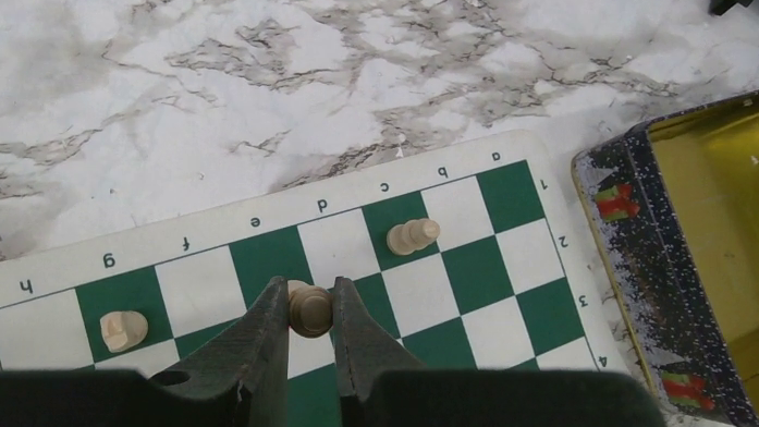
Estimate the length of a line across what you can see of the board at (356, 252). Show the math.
Actual size ≈ 30.2 cm
Edges: (27, 256), (580, 250)
Apparent size = √((580 - 27)² + (256 - 250)²) = 553 px
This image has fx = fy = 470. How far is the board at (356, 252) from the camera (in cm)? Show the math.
Distance = focal length × actual size / apparent size = 470 × 30.2 / 553 = 25.7 cm
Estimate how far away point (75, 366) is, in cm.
22.1
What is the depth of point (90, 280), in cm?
22.5
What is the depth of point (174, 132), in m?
0.246
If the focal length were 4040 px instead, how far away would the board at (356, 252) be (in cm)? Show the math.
Distance = focal length × actual size / apparent size = 4040 × 30.2 / 553 = 220.6 cm
